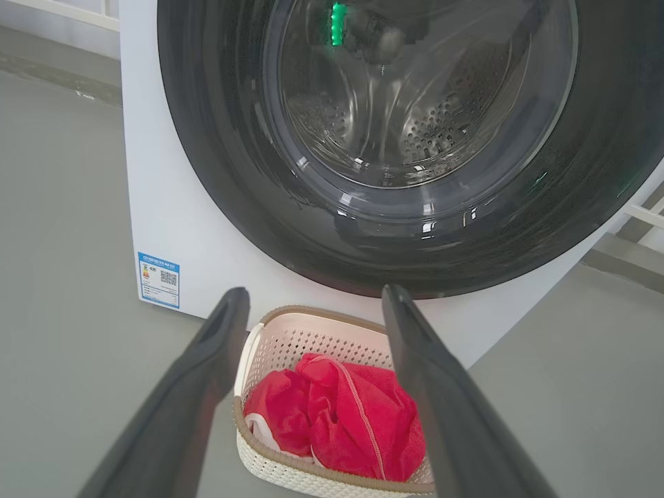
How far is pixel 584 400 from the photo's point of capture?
817 millimetres

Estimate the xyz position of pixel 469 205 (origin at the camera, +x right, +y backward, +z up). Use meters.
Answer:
(0.176, -0.435, 0.055)

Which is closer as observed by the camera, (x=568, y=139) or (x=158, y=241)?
(x=568, y=139)

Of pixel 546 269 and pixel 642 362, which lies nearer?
pixel 546 269

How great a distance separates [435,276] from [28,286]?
2.169ft

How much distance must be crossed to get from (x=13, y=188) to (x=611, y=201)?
1.023 meters

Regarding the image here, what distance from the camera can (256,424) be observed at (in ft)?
1.423

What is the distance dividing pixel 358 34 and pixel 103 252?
600 mm

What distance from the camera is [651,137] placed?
0.318 meters

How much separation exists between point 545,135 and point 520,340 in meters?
0.700

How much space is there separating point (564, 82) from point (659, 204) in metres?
1.413

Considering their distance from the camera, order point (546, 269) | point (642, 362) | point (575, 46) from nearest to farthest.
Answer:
point (575, 46) → point (546, 269) → point (642, 362)

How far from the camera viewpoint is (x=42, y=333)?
0.479 meters

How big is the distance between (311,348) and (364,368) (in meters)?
0.094

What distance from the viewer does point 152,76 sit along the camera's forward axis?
1.193ft

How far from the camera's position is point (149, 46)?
1.135 feet

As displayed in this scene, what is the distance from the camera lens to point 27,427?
0.387 meters

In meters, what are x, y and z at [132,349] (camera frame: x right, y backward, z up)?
(-0.324, -0.514, -0.164)

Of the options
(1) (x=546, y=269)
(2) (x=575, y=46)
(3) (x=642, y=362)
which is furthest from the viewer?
(3) (x=642, y=362)

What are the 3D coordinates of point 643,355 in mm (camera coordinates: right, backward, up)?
(1041, -1094, -354)

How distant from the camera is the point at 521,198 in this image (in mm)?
410

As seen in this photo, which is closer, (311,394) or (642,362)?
(311,394)

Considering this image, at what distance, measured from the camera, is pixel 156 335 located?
1.803ft
